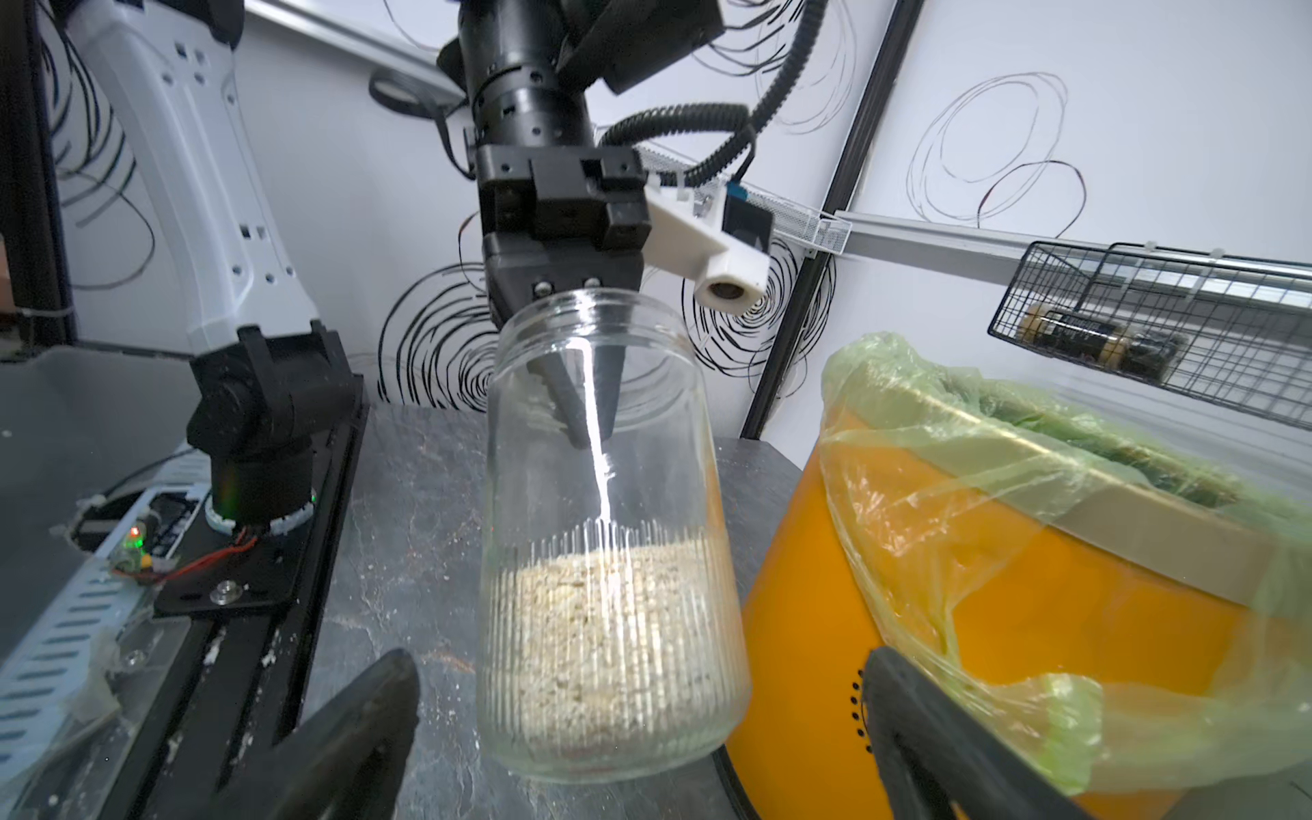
How wide should I open the fingers to get around the jar? Use inches.
Answer:
2.8 inches
